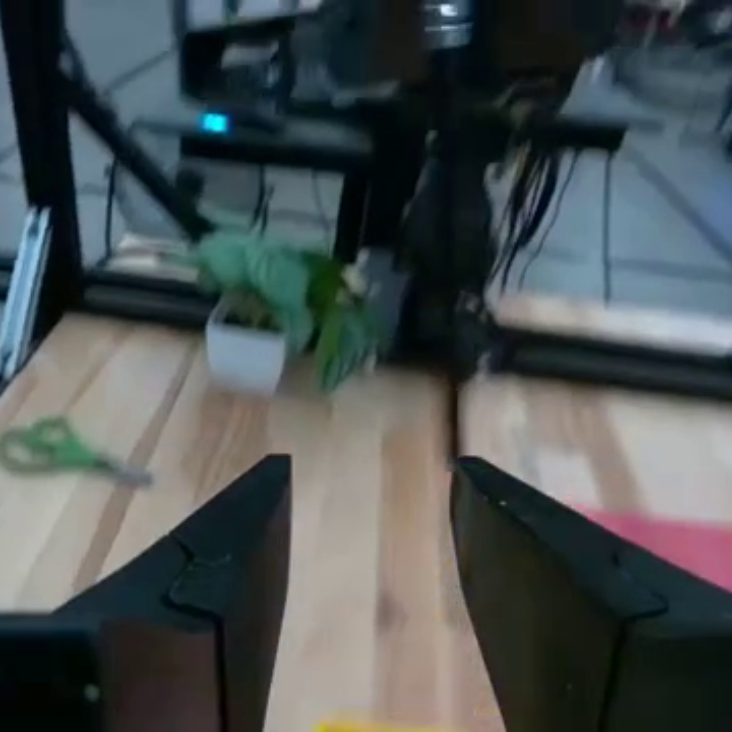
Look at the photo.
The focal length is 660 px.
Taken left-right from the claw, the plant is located 32 millimetres to the left.
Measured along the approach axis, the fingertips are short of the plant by 393 millimetres.
